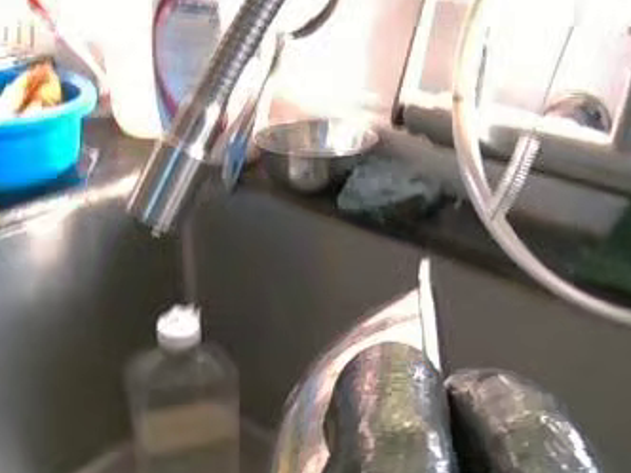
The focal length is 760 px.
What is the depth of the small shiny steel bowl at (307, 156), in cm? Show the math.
True size ≈ 7.9 cm
Edges: (263, 161), (371, 150)
Size in pixels = √((371 − 263)² + (161 − 150)²) = 109 px
Distance from the camera = focal length × true size ÷ size in pixels = 760 × 7.9 ÷ 109 = 55.1 cm
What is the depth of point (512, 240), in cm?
42.8
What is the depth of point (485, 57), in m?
0.430
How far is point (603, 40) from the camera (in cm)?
39.9
